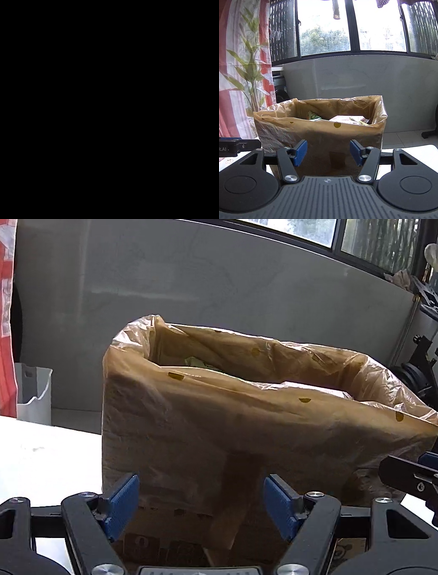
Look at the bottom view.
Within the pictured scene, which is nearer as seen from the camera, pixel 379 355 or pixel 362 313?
pixel 362 313

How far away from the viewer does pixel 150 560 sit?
29.5 cm

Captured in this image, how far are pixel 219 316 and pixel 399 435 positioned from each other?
4.418 ft

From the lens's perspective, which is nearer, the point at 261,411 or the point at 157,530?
the point at 261,411

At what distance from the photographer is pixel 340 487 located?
0.841 feet

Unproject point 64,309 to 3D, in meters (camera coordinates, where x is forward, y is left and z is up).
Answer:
(1.287, 0.710, 0.408)

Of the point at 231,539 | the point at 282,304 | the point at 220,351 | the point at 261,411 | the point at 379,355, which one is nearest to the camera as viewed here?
the point at 261,411

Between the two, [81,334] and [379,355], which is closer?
[81,334]

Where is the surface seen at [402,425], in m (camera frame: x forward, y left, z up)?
(0.229, -0.153, -0.023)

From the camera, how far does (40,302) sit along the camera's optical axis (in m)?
1.237

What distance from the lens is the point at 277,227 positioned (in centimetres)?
150.6

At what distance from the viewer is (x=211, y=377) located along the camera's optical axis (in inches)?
8.42

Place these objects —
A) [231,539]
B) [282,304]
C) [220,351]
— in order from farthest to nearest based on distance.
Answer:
[282,304], [220,351], [231,539]

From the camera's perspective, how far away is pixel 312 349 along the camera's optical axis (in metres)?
0.415

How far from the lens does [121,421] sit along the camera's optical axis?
22.7 cm

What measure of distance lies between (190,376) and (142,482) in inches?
4.05

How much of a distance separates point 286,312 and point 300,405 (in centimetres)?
146.2

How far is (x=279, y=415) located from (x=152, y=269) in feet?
4.254

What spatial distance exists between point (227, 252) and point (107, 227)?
0.565m

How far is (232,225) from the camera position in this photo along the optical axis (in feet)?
4.621

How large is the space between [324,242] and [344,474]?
172.9 centimetres

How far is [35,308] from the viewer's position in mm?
1240

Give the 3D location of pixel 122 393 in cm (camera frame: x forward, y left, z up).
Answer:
(21.7, 6.9, 0.3)
